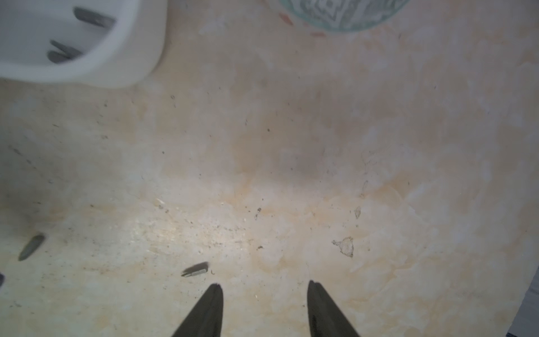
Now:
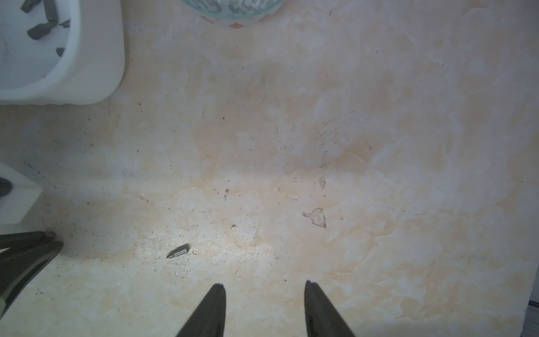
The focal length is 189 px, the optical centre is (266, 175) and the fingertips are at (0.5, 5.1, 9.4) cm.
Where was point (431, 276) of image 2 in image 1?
[435, 308]
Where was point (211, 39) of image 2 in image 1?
[270, 38]
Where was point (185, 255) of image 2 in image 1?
[203, 274]
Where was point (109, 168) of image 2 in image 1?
[125, 168]
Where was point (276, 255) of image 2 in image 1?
[299, 280]
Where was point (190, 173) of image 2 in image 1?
[222, 186]
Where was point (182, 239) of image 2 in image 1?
[201, 256]
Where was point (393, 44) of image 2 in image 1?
[450, 83]
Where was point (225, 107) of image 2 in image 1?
[272, 118]
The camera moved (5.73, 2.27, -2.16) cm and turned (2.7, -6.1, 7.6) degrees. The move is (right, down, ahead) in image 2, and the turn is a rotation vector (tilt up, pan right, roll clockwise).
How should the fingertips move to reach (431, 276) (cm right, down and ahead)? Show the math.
Match in image 1: (435, 308)
Lens distortion: small
Corrected for the turn = (435, 308) rotated by (-2.7, 6.1, -7.6) degrees = (503, 310)
Parallax in x = 503 - 431 = 72 px
Pixels from centre = 503 - 266 = 237 px
Depth = (focal length * move right - pixels from centre * move ahead) / parallax = (189 * 5.73 - 237 * (-2.16)) / 72 = (1082.97 - (-511.92)) / 72 = 1594.89 / 72 = 22.2 cm
Right of the camera: about 19.5 cm
Down from the camera: about 10.9 cm
From the fingertips = (right, down, depth) - fingertips = (19.5, 10.9, 22.2) - (0.5, 5.1, 9.4) = (19.0, 5.8, 12.8) cm
Is that point where the fingertips would close? no
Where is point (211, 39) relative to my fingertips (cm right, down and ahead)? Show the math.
Match in image 1: (270, 38)
Lens distortion: small
Corrected for the turn = (270, 38) rotated by (-2.7, 6.1, -7.6) degrees = (273, 50)
Parallax in x = 273 - 211 = 62 px
Pixels from centre = 273 - 266 = 7 px
Depth = (focal length * move right - pixels from centre * move ahead) / parallax = (189 * 5.73 - 7 * (-2.16)) / 62 = (1082.97 - (-15.12)) / 62 = 1098.09 / 62 = 17.7 cm
Right of the camera: about -5.1 cm
Down from the camera: about -11.9 cm
From the fingertips = (right, down, depth) - fingertips = (-5.1, -11.9, 17.7) - (0.5, 5.1, 9.4) = (-5.6, -17.0, 8.3) cm
Is that point where the fingertips would close? no
